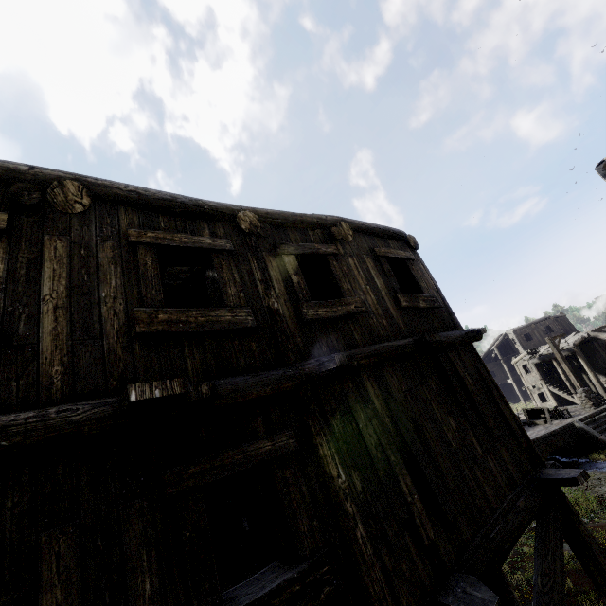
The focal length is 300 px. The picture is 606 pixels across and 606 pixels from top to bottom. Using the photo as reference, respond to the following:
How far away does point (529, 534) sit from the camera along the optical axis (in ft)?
36.6

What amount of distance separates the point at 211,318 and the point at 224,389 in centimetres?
88

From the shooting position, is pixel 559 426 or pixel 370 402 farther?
pixel 559 426

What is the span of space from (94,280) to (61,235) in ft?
2.12

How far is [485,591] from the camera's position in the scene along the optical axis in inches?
121

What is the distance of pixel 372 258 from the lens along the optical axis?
6230 mm

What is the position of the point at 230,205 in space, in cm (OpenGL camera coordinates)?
(-116, 156, -486)

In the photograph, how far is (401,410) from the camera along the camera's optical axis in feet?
14.4

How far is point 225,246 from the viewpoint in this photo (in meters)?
4.31

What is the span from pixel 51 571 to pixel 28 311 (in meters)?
2.05

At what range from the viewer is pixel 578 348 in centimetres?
2528

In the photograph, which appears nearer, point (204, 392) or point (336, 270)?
point (204, 392)

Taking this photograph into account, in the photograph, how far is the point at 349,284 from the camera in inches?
214

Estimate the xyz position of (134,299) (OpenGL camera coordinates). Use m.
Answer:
(-1.85, 0.04, -3.34)

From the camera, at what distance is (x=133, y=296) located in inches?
132

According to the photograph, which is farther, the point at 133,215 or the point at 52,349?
the point at 133,215

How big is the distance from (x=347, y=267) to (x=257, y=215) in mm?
1896

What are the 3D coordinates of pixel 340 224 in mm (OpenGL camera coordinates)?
(754, 1575, -6109)

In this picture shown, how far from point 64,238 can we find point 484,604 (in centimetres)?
568

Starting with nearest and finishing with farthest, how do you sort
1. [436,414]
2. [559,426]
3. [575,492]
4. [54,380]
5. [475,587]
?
[54,380] < [475,587] < [436,414] < [575,492] < [559,426]

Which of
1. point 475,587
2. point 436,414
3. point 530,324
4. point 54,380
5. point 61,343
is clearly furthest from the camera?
point 530,324

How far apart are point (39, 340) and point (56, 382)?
1.40ft

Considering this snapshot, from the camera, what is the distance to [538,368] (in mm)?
29000
